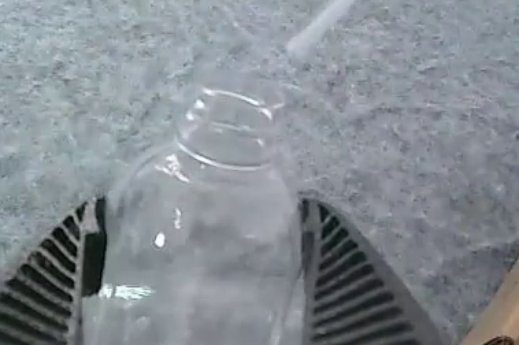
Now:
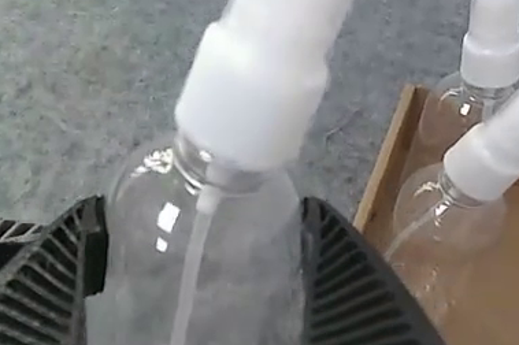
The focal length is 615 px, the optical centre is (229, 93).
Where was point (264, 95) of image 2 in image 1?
moved
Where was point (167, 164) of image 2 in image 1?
moved
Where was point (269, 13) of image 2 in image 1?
moved
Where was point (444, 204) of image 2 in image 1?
out of view
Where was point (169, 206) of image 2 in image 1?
moved
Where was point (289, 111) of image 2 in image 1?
moved
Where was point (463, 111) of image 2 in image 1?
out of view
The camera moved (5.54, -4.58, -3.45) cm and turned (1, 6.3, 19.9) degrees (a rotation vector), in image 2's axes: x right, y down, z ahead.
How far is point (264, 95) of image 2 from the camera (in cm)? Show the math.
Same point in image 1: it moved, so can't triangulate
Depth ≈ 10.5 cm
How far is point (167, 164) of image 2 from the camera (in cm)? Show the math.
Same point in image 1: it moved, so can't triangulate
Depth ≈ 12.1 cm
